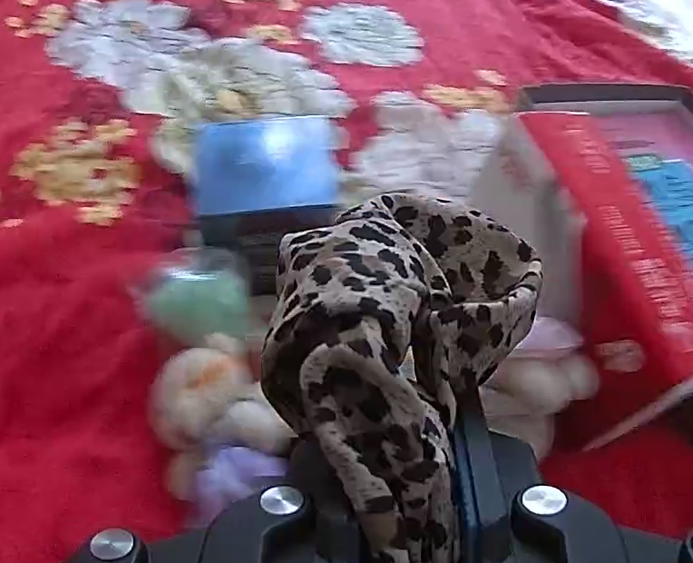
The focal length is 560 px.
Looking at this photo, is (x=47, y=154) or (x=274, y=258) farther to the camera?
(x=47, y=154)

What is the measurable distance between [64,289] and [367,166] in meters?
0.212

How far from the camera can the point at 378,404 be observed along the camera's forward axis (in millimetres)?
85

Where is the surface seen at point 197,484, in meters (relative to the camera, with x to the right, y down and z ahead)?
(-0.066, 0.087, 0.224)

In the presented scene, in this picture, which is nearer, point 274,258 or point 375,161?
point 274,258

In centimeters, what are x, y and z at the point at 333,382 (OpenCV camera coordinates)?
(-0.2, 1.6, 8.6)

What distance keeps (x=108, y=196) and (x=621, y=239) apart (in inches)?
12.10

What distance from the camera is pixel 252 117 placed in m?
0.390

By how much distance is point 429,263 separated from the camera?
0.388 feet

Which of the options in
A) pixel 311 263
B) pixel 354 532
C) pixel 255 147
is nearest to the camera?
pixel 354 532

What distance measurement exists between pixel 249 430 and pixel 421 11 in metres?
0.448

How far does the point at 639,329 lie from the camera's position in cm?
23.5

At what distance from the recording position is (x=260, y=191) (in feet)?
0.915

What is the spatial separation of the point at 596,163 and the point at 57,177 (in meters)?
0.339

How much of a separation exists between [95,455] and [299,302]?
211 millimetres

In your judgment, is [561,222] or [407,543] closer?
[407,543]

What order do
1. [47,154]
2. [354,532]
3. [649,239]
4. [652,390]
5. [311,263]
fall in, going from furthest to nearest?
[47,154] > [649,239] > [652,390] > [311,263] > [354,532]

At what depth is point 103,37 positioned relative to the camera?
427 mm

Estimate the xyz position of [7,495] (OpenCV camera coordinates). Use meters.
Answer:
(-0.170, 0.106, 0.224)

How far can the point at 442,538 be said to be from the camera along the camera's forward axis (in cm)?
8.3

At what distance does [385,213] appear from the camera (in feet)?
0.411

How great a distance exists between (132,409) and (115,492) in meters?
0.045

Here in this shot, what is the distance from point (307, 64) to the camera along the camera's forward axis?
1.421ft
